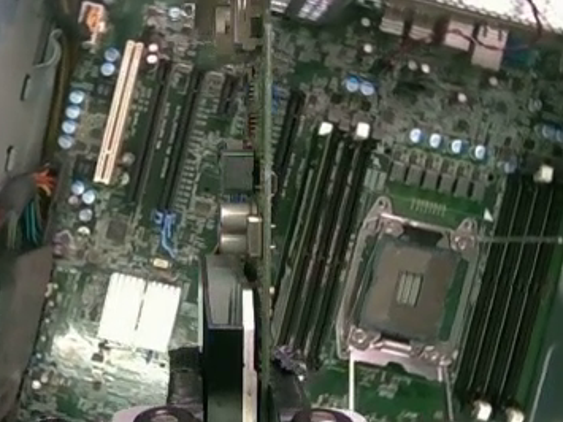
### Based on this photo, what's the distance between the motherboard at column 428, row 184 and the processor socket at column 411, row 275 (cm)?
It's about 5.6 cm.

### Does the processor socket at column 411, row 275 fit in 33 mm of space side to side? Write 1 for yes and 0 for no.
0

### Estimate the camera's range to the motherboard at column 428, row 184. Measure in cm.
Approximately 38.0 cm.

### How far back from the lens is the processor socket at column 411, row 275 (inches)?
Estimated at 15.0 in.

